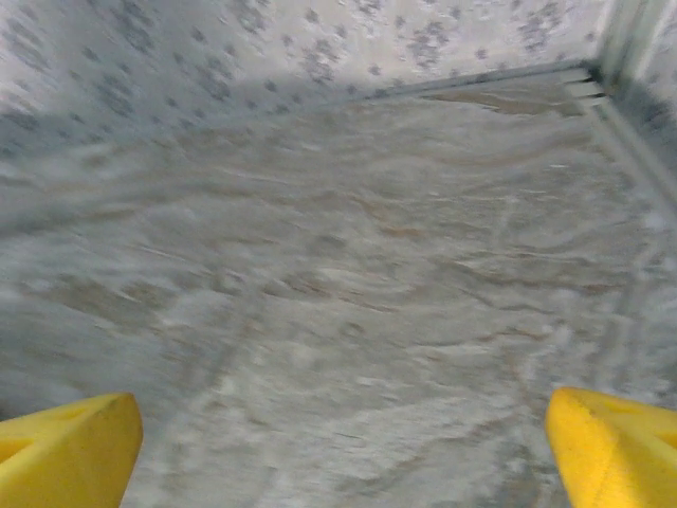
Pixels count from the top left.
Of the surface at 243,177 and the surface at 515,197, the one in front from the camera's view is the surface at 515,197.
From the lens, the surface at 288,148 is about forty-one centimetres away.
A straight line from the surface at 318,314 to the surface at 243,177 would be seventeen centimetres long.
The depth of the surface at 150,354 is twenty-nine centimetres.
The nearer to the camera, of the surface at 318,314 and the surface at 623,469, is the surface at 623,469.
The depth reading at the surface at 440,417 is twenty-four centimetres.
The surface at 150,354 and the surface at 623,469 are twenty-eight centimetres apart.
